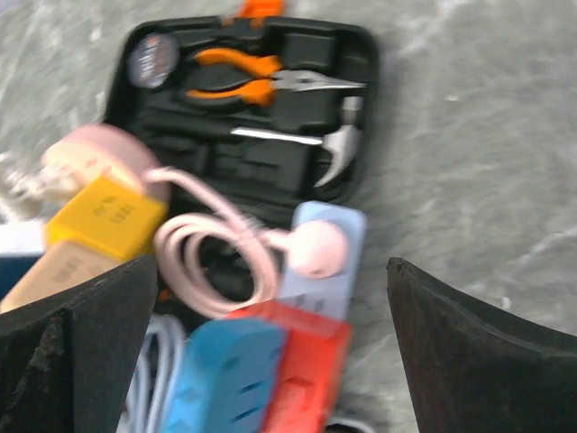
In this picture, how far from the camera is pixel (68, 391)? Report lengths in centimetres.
9.1 cm
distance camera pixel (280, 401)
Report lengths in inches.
7.5 in
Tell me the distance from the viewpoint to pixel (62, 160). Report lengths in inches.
11.9 in
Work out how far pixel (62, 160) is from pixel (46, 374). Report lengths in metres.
0.264 m
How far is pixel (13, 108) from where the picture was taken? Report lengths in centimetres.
46.3 cm
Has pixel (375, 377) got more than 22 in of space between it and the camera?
No
